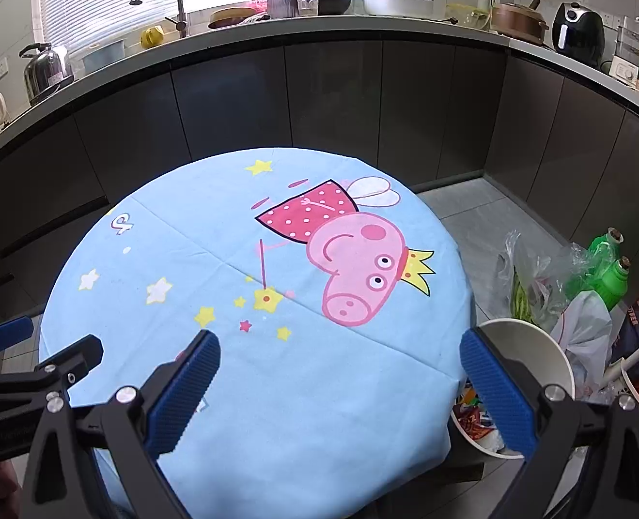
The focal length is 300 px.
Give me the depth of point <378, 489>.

about 16.5 centimeters

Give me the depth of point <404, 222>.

about 34.9 centimeters

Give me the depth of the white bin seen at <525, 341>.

about 34.6 centimeters

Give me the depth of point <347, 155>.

about 105.0 centimeters

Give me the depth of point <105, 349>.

about 25.2 centimeters

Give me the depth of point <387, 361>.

about 23.4 centimeters

